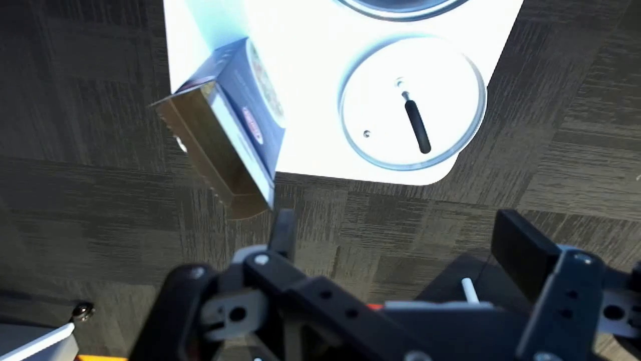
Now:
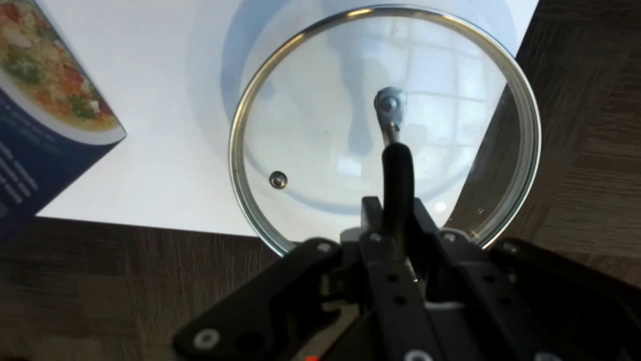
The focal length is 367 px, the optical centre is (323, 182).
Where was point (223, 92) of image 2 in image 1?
[341, 101]
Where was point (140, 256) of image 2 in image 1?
[194, 213]
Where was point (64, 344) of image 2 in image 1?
[125, 288]
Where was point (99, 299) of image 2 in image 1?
[157, 249]
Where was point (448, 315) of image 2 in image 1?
on the gripper
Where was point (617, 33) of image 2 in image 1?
[589, 33]
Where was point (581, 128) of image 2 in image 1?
[559, 109]
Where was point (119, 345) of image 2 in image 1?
hidden
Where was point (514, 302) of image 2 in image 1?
on the gripper
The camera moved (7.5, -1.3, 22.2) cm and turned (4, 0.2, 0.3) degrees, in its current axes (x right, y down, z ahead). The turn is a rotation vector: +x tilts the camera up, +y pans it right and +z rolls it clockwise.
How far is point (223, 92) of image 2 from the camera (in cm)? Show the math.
In image 1: (341, 101)
Lens distortion: small
Without the rotation = (341, 101) rotated by (-4, -0.2, -0.3) degrees = (339, 127)
Shift in x = 339 - 223 = 116 px
Pixels from centre = 339 - 323 = 16 px
Depth = (focal length · move right - pixels from centre · move ahead) / shift = (367 · 7.5 - 16 · 22.2) / 116 = (2752.5 - 355.2) / 116 = 2397.3 / 116 = 20.7 cm
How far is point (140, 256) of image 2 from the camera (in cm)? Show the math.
In image 1: (194, 213)
Lens distortion: small
Without the rotation = (194, 213) rotated by (-4, -0.2, -0.3) degrees = (192, 240)
Shift in x = 192 - 140 = 52 px
Pixels from centre = 192 - 323 = -131 px
Depth = (focal length · move right - pixels from centre · move ahead) / shift = (367 · 7.5 - (-131) · 22.2) / 52 = (2752.5 - (-2908.2)) / 52 = 5660.7 / 52 = 108.9 cm
